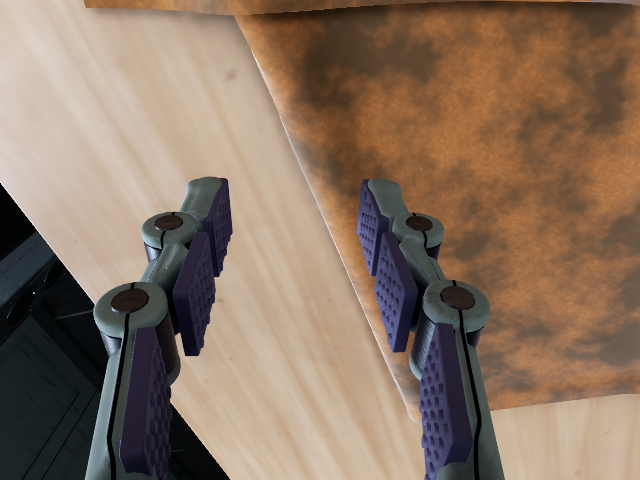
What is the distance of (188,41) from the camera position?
7.95 inches

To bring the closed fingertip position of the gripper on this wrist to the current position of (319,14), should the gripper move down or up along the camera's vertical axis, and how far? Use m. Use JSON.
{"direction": "up", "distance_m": 0.094}

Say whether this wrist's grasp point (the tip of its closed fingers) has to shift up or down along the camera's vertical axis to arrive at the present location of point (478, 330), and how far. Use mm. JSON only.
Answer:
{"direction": "down", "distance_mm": 23}

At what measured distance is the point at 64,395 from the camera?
60.98 inches

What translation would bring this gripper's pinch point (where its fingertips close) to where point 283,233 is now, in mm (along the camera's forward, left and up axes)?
(117, 14, 1)

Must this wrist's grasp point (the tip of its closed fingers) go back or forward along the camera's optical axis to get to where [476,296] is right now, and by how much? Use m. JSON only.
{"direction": "back", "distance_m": 0.041}

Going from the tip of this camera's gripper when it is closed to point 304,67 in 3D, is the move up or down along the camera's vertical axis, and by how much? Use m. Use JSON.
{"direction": "up", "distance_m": 0.074}

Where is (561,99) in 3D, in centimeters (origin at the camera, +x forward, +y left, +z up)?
(19.4, -11.0, 6.4)

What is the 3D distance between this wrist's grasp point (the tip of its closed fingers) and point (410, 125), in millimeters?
99

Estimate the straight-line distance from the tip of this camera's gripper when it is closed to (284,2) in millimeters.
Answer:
99

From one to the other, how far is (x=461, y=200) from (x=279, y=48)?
0.389ft

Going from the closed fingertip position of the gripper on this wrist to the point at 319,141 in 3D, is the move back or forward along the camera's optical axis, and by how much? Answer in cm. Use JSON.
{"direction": "forward", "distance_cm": 6.9}

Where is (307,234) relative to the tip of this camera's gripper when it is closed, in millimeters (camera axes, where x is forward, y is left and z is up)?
(116, 0, 1)

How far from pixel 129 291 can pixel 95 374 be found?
197.5 centimetres

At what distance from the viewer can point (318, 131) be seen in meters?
0.206

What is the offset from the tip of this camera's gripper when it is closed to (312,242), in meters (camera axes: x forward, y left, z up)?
(0.119, -0.003, -0.004)

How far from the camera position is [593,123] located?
0.653 ft

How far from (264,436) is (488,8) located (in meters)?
0.353

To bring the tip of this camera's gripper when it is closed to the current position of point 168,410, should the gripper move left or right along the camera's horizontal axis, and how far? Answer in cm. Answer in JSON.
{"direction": "left", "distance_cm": 2.5}

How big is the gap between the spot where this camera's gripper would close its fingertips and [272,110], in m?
0.101
